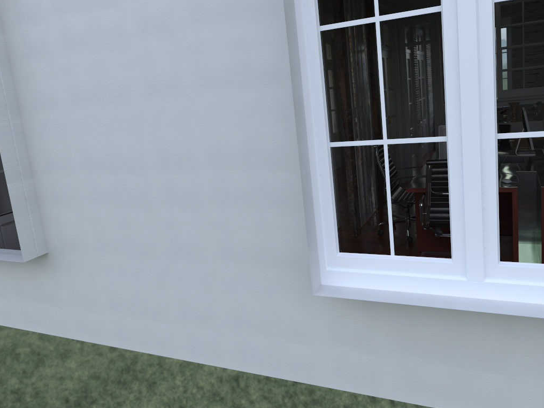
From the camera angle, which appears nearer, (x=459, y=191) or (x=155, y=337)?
(x=459, y=191)

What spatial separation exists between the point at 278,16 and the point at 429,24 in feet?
18.2

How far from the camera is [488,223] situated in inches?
80.9

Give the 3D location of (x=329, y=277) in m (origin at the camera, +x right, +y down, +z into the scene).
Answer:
(0.30, 0.37, 2.44)

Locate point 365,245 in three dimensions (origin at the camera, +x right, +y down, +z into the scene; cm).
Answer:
(98, 43, 498)

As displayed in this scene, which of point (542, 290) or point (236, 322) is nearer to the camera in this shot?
point (542, 290)

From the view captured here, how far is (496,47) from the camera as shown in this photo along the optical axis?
6.99 m

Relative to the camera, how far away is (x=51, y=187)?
3.39 m

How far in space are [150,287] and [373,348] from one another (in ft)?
4.94

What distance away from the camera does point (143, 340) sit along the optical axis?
11.1 feet

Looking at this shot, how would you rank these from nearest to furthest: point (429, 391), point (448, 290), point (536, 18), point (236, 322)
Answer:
point (448, 290) → point (429, 391) → point (236, 322) → point (536, 18)

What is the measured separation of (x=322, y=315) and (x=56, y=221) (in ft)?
6.76

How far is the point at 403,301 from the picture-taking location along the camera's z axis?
219 cm

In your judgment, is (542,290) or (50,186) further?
(50,186)

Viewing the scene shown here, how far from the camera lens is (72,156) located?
322 cm

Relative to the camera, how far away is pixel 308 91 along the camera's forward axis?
2.23 metres

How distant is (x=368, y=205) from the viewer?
19.4 feet

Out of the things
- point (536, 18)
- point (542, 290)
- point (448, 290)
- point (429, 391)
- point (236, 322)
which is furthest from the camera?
point (536, 18)

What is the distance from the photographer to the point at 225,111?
8.57ft

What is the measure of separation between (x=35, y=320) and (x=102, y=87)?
208 centimetres

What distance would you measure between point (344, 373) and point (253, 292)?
679 mm

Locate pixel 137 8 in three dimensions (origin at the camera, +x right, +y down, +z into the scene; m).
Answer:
(-0.78, -1.13, 2.69)

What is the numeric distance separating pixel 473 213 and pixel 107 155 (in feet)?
7.31
